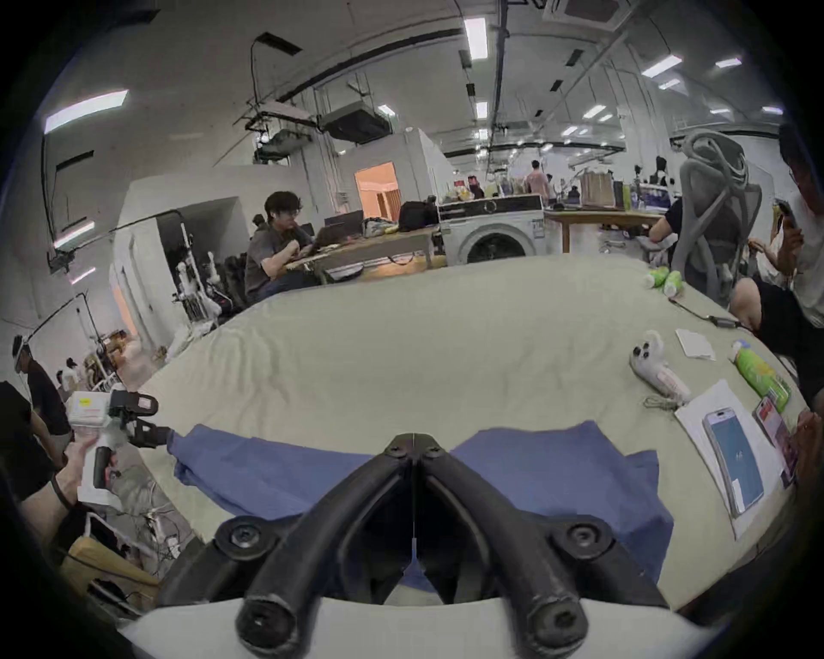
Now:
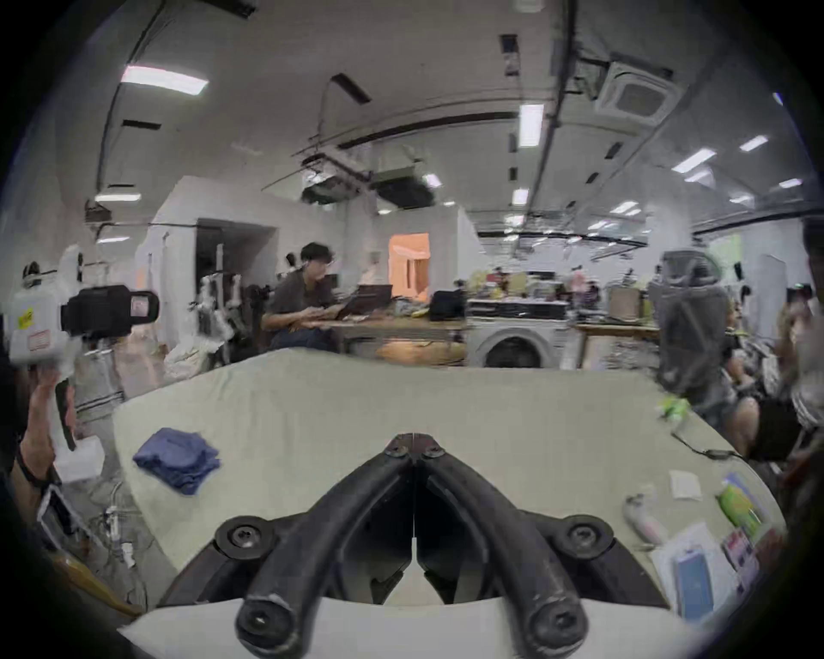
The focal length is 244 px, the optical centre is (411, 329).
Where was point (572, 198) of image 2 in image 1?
[538, 107]
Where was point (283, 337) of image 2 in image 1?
[264, 290]
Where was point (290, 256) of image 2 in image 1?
[257, 218]
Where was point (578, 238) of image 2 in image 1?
[552, 146]
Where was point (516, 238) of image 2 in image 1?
[487, 153]
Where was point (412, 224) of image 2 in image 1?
[373, 157]
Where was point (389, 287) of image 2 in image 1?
[358, 214]
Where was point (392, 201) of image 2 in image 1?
[348, 139]
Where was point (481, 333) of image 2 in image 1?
[457, 235]
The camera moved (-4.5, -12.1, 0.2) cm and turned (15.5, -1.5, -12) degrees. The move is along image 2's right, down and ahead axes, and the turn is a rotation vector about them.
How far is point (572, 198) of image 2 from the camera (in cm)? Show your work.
Same point in image 1: (538, 107)
Lens distortion: too large to triangulate
Depth by eye ≈ 631.0 cm
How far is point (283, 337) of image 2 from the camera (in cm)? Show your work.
Same point in image 1: (264, 290)
Lens distortion: too large to triangulate
Depth by eye ≈ 156.9 cm
